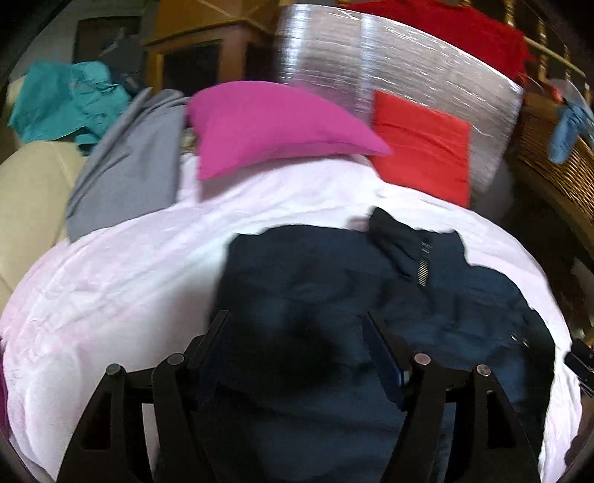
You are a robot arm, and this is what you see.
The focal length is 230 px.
Verify: the surface at (422, 322) has smaller depth from the camera than the surface at (460, 196). Return a boolean. true
Verify: the surface at (107, 211) has smaller depth from the camera than the surface at (373, 181). Return a boolean. true
Verify: the surface at (212, 167) has smaller depth from the camera than the surface at (418, 80). Return a boolean. true
Estimate the real-world distance between the surface at (418, 80) and the surface at (255, 207). (Unit: cm) Around 78.6 centimeters.
